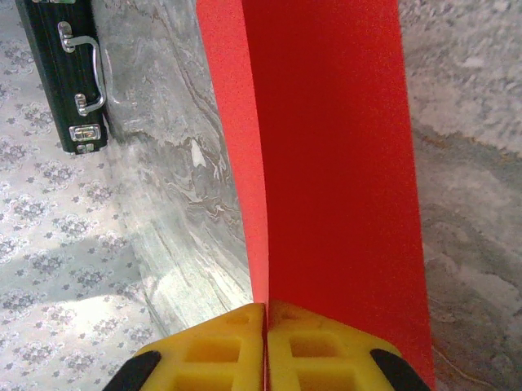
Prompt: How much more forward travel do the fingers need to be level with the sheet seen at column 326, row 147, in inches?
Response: I'd say 0.6 in.

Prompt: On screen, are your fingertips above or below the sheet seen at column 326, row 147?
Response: In the image, the fingertips are below the sheet seen at column 326, row 147.

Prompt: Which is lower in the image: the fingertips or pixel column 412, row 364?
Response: In the image, pixel column 412, row 364 appears lower than the fingertips.

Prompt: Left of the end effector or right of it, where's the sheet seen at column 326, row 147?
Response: Right for the sheet seen at column 326, row 147.

